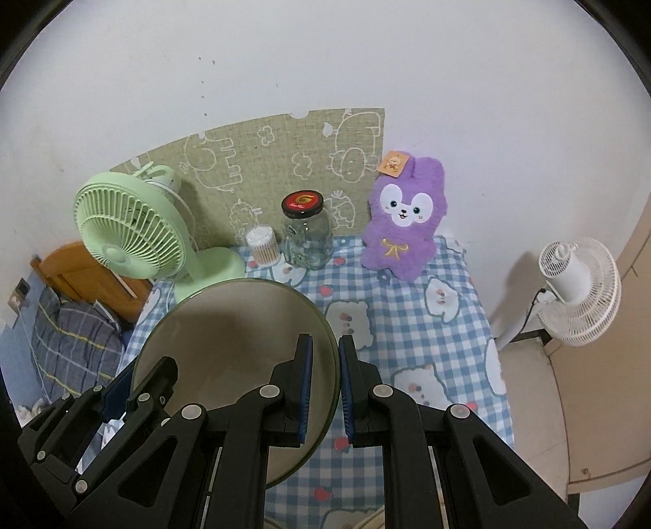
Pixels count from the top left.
For this image, determine the depth of the bench at [428, 333]. A rough figure will do. Answer: About 0.38 metres
Are the camera and the purple plush at [407, 220] separated by more than 0.8 metres? Answer: No
What is the true 3D distance from the bench at [428, 333] to the purple plush at [407, 220]? A rough figure will do. Answer: About 0.19 metres
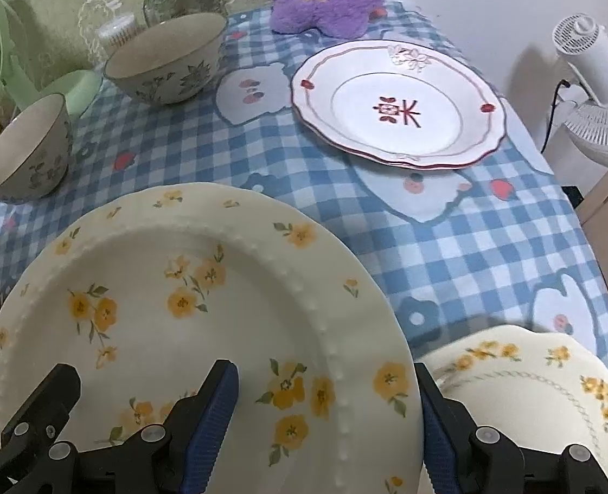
For this image, determine the depth of the red-trimmed plate at [402, 107]. A rough figure will do. Answer: About 0.27 metres
Are the camera and the surface at [555, 407] separated by more than 0.068 metres? Answer: Yes
What is the true 3D distance from the surface at [100, 367] to the red-trimmed plate at [402, 107]? A rough figure will do. Answer: About 0.29 metres
